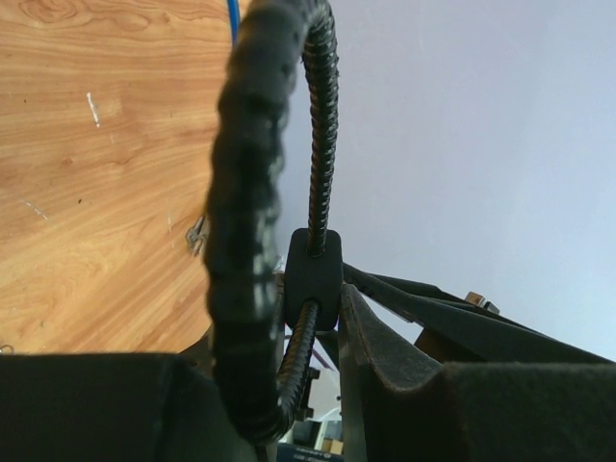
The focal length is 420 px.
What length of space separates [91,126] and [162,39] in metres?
0.127

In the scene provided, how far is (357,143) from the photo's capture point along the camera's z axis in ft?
2.433

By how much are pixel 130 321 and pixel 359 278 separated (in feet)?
0.974

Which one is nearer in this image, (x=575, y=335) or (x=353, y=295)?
(x=353, y=295)

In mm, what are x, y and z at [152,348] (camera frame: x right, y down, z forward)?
(-162, 123, 433)

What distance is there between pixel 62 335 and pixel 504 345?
30.7 centimetres

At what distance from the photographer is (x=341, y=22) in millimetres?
680

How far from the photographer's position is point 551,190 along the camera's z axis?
68.7 centimetres

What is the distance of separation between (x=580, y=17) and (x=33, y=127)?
0.707m

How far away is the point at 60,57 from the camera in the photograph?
0.935ft

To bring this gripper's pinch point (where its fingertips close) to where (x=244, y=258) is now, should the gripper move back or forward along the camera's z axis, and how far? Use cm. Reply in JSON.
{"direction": "back", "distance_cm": 10.0}

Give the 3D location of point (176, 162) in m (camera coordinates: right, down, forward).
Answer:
(-0.138, -0.072, 0.440)

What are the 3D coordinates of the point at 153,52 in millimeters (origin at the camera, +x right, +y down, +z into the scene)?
(-142, -164, 382)

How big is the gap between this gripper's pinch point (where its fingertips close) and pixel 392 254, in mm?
668

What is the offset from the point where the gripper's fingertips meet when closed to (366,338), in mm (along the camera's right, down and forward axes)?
(11, 3, -59)

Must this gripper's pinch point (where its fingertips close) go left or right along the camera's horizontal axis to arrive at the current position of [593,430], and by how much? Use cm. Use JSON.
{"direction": "right", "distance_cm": 2.0}

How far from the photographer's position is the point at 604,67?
0.610 m

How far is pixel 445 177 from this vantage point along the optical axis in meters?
0.723

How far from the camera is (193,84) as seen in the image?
458 mm

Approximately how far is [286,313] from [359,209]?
665 millimetres

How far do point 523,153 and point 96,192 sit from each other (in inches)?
25.02

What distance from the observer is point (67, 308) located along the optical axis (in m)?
0.316

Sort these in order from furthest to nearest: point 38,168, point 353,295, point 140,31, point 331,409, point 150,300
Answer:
point 331,409 → point 150,300 → point 140,31 → point 38,168 → point 353,295

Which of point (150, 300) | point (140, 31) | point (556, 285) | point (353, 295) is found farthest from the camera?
point (556, 285)

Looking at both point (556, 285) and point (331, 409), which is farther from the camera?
point (556, 285)

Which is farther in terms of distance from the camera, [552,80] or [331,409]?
[552,80]

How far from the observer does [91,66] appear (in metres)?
0.314
